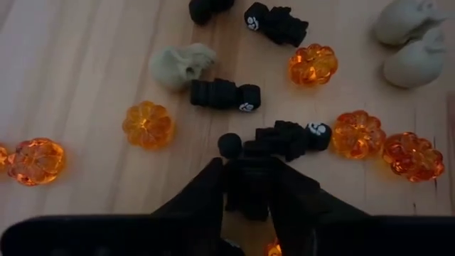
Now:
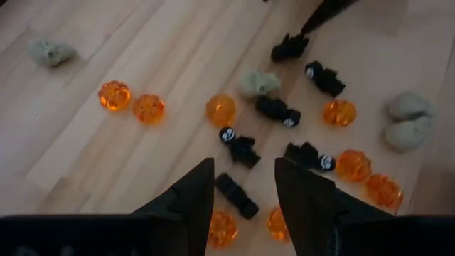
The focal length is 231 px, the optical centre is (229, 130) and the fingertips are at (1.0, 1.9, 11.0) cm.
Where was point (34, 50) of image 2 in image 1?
out of view
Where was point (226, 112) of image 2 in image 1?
[157, 126]
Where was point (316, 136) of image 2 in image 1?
[291, 109]
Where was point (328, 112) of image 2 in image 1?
[296, 70]
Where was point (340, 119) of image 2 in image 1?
[316, 74]
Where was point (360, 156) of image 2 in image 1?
[361, 117]
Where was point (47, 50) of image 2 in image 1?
out of view
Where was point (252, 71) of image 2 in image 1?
[167, 51]
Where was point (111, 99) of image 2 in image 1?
out of view
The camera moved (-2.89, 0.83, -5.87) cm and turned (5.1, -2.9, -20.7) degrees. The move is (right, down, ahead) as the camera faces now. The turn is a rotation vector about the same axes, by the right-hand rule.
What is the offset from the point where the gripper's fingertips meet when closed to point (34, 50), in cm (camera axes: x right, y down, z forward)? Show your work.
Match in image 1: out of view, so can't triangulate
Estimated depth ≈ 17.7 cm
Right of the camera ≈ -15.1 cm
Down from the camera ≈ -6.2 cm
From the fingertips = (right, down, depth) - fingertips = (-15.1, -6.2, 17.7) - (1.0, 1.9, 11.0) = (-16.1, -8.1, 6.7) cm
Would the fingertips close on that exact spot? no
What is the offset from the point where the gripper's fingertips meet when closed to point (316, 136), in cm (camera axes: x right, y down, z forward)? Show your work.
Match in image 1: (291, 109)
Lens distortion: small
Corrected for the turn = (291, 109) rotated by (-5.1, 2.9, 20.7) degrees = (303, 155)
Shift in y = 155 - 136 = 19 px
Pixels from centre = 155 - 130 = 25 px
Depth = (focal length × move down - pixels from centre × move ahead) / shift = (231 × 0.83 - 25 × (-5.87)) / 19 = (191.73 - (-146.75)) / 19 = 338.48 / 19 = 17.8 cm
Right of the camera = (x - centre x) × depth / focal length = (316 - 229) × 17.8 / 231 = 6.7 cm
Down from the camera = (y - centre y) × depth / focal length = (136 - 130) × 17.8 / 231 = 0.5 cm
From the fingertips = (right, down, depth) - fingertips = (6.7, 0.5, 17.8) - (1.0, 1.9, 11.0) = (5.7, -1.4, 6.8) cm
Would the fingertips close on that exact spot? no
